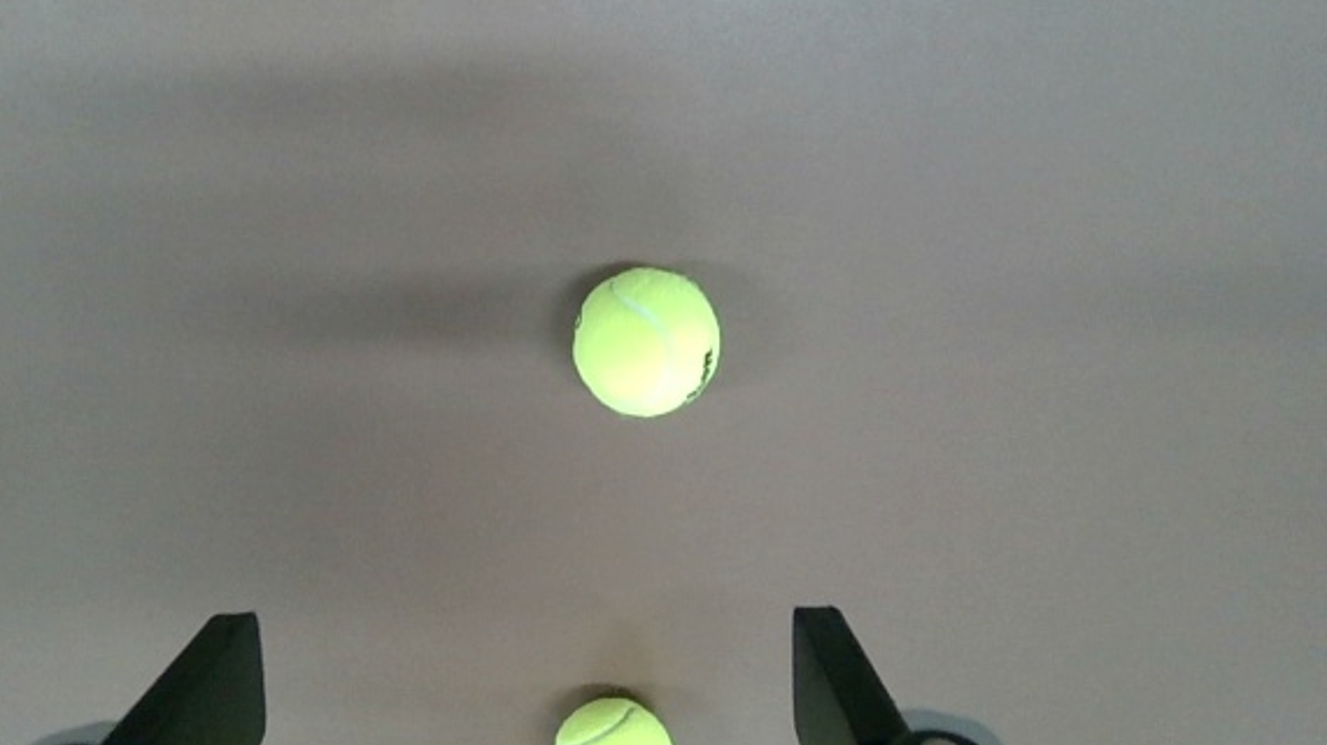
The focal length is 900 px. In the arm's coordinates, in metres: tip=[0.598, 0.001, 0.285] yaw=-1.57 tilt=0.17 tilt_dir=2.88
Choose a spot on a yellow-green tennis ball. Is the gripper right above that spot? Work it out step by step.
Yellow-green tennis ball: pixel (646, 345)
Going straight down, the gripper lands at: (585, 257)
Error right in the image: about 0.028 m
Error up in the image: about -0.025 m
Image right, in the arm's axes = (cos(yaw), sin(yaw)) = (cos(-1.57), sin(-1.57)) = (0.001, -1.000)
Image up, in the arm's axes = (-sin(yaw), cos(yaw)) = (1.000, 0.001)
Move = error right * image right + error up * image up = 0.028 * (0.001, -1.000) + (-0.025) * (1.000, 0.001) = (-0.025, -0.028) m
New position = tip + move = (0.598, 0.001) + (-0.025, -0.028) = (0.573, -0.027) m
Distance to move = sqrt((-0.025)^2 + (-0.028)^2) = 0.038 m
Lined up (within 0.02 m)? 0.038 >= 0.02, so no
